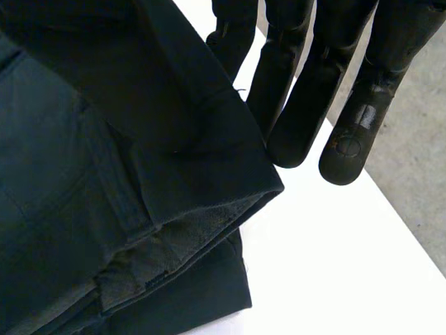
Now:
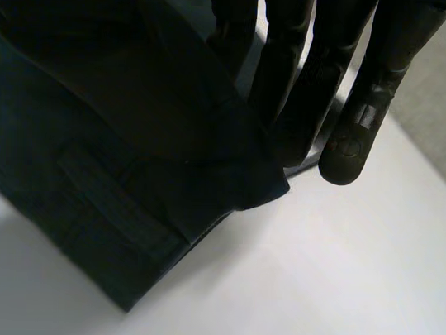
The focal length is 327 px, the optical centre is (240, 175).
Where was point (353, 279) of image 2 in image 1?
out of view
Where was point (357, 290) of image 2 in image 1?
out of view
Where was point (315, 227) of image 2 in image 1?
out of view
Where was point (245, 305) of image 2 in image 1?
out of view
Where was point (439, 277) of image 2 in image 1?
out of view
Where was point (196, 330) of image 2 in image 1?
out of view
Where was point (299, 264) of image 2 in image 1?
out of view
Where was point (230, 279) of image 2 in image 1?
out of view
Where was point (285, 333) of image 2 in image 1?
out of view
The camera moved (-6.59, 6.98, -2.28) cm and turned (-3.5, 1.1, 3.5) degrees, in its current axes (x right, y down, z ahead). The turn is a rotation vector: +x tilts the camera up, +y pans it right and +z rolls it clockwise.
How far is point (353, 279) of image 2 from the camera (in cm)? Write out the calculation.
In image 1: out of view, so can't triangulate
Depth ~ 27.5 cm
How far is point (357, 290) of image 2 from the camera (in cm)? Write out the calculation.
In image 1: out of view, so can't triangulate
Depth ~ 27.0 cm
